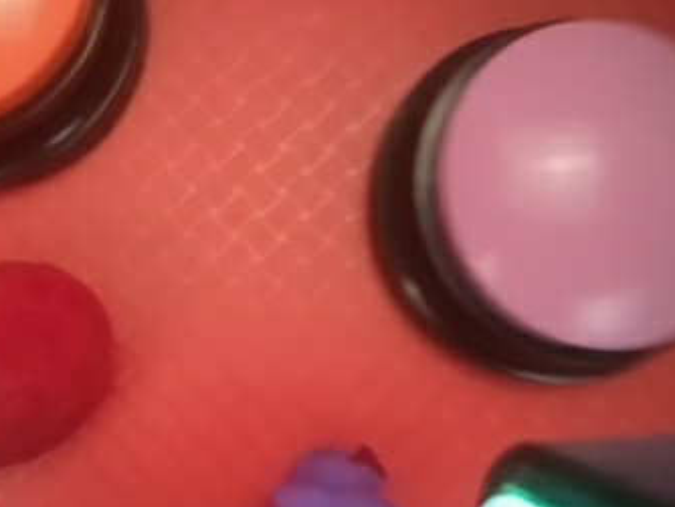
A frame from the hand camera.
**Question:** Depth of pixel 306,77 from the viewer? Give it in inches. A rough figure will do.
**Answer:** 7 inches.

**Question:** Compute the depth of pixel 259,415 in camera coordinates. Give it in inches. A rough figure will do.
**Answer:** 6 inches.

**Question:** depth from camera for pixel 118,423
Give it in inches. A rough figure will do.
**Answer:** 6 inches.

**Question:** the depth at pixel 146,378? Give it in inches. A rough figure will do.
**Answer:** 6 inches.

